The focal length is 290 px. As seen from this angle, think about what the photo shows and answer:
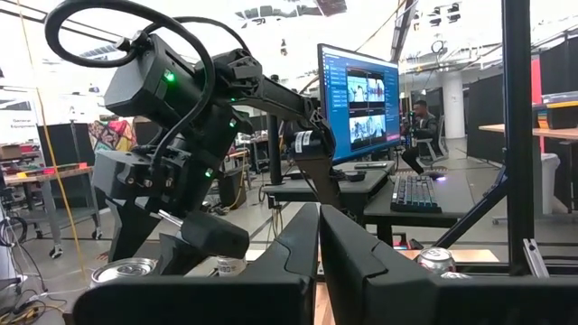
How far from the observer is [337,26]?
173.80 inches

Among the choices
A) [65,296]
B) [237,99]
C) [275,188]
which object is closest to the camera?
[237,99]

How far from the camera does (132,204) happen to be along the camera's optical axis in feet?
1.006

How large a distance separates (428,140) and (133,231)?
4.365m

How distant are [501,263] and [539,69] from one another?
370.2cm

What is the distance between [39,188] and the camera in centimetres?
350.5

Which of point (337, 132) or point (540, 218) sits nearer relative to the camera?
point (337, 132)

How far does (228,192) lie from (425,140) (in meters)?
3.001

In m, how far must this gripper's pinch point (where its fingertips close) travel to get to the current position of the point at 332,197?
0.513

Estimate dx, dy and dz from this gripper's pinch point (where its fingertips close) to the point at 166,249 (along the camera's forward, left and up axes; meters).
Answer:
(0.155, 0.124, -0.058)

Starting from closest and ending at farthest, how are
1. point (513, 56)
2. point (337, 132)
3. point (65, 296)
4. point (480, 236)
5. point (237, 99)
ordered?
point (237, 99) < point (513, 56) < point (337, 132) < point (65, 296) < point (480, 236)

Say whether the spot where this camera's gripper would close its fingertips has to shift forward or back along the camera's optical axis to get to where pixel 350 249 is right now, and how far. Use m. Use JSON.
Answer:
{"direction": "back", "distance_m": 0.039}

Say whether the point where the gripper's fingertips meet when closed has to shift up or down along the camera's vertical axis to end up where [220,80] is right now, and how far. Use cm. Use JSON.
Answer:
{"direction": "up", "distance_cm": 10.6}

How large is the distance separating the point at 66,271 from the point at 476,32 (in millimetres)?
6203

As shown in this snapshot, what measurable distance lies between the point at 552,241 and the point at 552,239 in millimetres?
44

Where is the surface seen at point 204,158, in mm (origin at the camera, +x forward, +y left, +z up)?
(295, 88, 7)

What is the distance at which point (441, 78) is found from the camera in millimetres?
4929

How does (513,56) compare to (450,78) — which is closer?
(513,56)

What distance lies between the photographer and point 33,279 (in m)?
2.742

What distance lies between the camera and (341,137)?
3.515 ft

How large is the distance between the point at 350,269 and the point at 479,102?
556.3 cm

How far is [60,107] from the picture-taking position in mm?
4627

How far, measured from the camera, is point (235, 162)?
199.81 inches

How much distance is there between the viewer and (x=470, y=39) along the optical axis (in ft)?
14.936

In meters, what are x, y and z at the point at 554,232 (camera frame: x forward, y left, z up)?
(2.619, -2.384, -0.610)

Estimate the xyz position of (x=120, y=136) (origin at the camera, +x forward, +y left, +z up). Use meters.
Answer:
(5.275, 3.106, 0.516)
